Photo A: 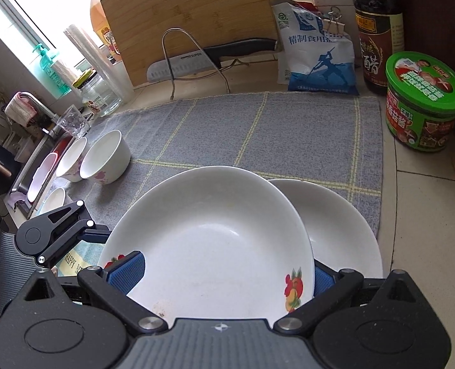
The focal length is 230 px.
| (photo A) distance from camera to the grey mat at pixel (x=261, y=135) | 31.3 cm. |
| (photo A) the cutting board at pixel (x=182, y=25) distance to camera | 35.8 cm. |
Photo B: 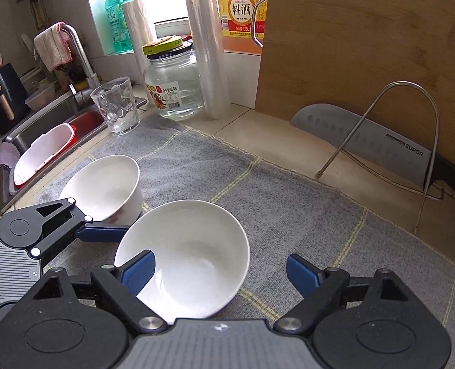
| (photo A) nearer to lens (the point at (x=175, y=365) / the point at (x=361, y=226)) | The point at (x=175, y=365). |
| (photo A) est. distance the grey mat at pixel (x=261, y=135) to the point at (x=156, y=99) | 33.0 cm. |
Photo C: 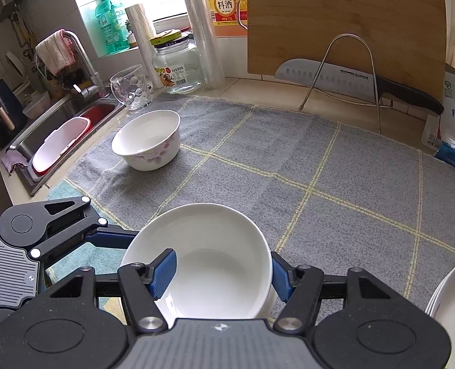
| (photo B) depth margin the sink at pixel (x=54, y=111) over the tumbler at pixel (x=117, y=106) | 39.3 cm. |
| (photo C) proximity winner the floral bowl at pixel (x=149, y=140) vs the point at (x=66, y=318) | The point at (x=66, y=318). |
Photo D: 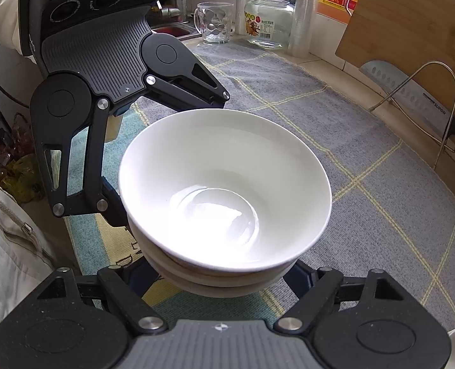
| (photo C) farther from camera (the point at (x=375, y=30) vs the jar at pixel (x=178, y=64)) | The jar at pixel (x=178, y=64). |
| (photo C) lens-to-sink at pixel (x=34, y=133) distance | 76.2 cm. |
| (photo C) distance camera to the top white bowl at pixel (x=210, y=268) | 15.4 cm. |
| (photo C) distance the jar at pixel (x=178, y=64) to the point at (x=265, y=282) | 48.1 cm. |
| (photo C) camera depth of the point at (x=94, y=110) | 63.7 cm. |
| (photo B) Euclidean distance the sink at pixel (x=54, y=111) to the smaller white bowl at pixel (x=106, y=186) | 81.8 cm. |
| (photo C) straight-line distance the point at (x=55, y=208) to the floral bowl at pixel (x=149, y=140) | 24.0 cm. |
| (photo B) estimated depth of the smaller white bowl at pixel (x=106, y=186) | 27.6 cm. |
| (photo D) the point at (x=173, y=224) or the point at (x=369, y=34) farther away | The point at (x=369, y=34). |
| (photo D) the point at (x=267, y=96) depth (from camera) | 32.6 cm. |
